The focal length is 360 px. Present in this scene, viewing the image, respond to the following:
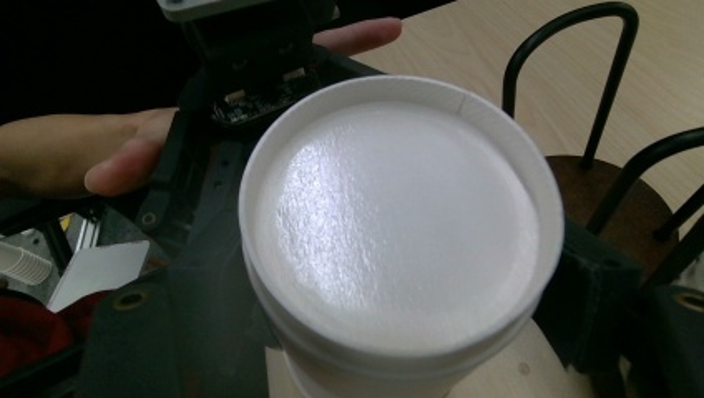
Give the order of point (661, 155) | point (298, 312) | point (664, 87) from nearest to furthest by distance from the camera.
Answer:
1. point (298, 312)
2. point (661, 155)
3. point (664, 87)

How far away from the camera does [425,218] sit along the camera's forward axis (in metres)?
0.07

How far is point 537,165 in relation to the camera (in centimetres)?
7.3

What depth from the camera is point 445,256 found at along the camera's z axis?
0.217 ft

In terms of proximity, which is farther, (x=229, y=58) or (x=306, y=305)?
(x=229, y=58)

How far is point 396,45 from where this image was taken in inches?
16.52

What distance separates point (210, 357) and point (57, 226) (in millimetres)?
1475

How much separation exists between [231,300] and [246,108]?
0.10m

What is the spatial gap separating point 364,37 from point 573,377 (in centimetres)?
22.6

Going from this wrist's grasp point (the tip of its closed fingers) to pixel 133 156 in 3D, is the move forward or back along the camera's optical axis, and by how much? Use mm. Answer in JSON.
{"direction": "forward", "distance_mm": 44}

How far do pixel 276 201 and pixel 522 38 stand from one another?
39.7 centimetres

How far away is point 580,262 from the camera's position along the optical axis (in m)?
0.07

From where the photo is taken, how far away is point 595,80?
31.8 cm

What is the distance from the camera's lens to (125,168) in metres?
0.15

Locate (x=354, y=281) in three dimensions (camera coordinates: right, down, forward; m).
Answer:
(0.001, 0.015, 0.063)

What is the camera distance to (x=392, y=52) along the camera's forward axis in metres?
0.41

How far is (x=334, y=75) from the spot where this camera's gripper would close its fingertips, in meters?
0.09

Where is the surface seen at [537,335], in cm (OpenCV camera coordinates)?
(10.9, 8.1, 21.1)

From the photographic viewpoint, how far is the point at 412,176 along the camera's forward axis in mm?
74

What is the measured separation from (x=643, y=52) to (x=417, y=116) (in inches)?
14.42

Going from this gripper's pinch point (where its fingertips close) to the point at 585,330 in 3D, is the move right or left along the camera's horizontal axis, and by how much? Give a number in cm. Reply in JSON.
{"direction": "right", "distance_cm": 3.7}

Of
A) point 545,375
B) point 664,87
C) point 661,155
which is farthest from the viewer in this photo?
point 664,87

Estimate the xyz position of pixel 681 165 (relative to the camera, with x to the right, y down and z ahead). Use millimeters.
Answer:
(233, -24, 253)

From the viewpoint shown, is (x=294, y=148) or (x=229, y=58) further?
(x=229, y=58)

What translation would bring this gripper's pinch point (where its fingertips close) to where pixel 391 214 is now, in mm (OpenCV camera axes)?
(-1, -3, -43)

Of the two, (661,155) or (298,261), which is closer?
(298,261)
